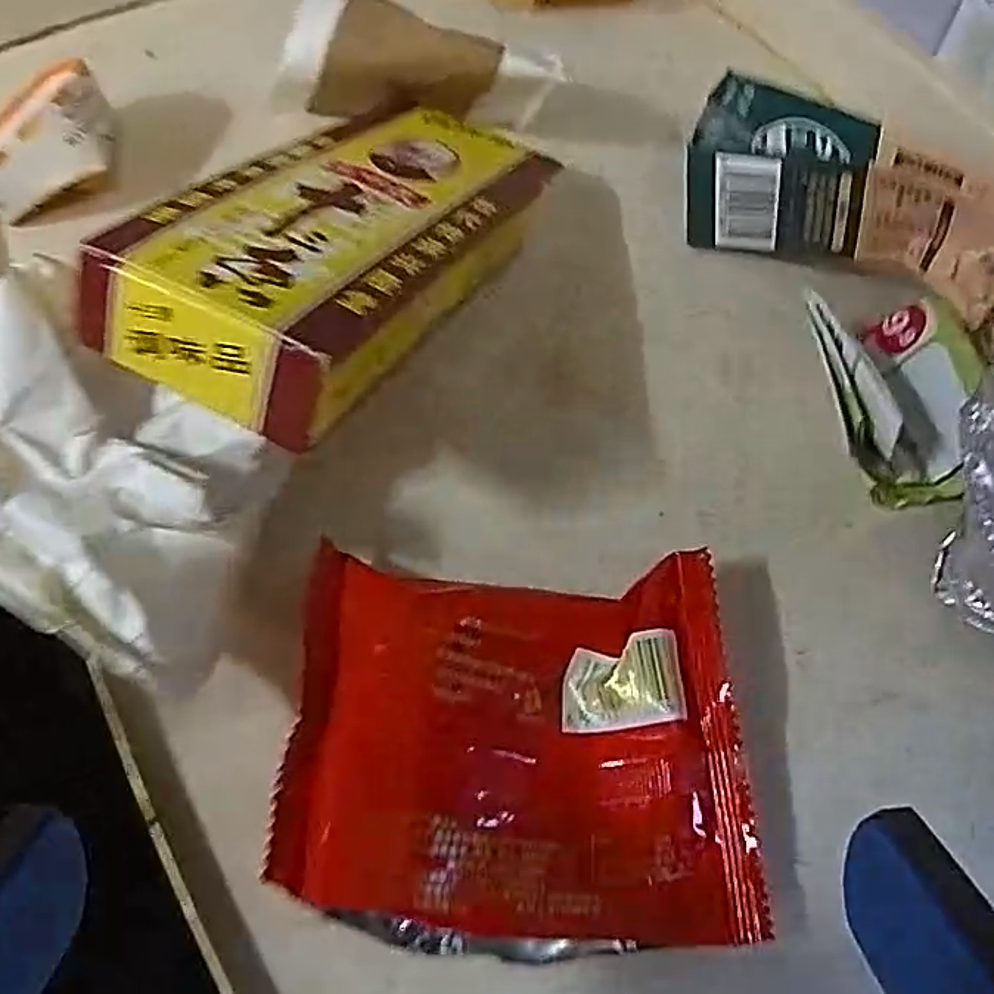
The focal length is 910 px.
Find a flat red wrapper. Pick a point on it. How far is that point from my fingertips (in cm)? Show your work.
Where the fingertips would meet: pixel (451, 788), depth ~ 13.1 cm
Flat red wrapper: pixel (518, 727), depth ~ 17.4 cm
Ahead = object depth - fingertip depth = 17.4 - 13.1 = 4.3 cm
Right of the fingertips ~ 1.3 cm
Down from the fingertips ~ -0.1 cm
Distance = sqrt(ahead**2 + right**2 + down**2) = sqrt(4.3**2 + 1.3**2 + (-0.1)**2) = 4.5 cm
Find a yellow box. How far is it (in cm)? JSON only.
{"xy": [311, 270], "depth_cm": 16.1}
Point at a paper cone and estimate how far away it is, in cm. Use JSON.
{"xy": [400, 49], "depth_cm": 22.4}
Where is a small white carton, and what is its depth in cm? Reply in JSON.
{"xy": [46, 137], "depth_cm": 20.6}
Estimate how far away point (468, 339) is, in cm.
22.5
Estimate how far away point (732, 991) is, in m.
0.160
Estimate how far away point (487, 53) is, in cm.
22.7
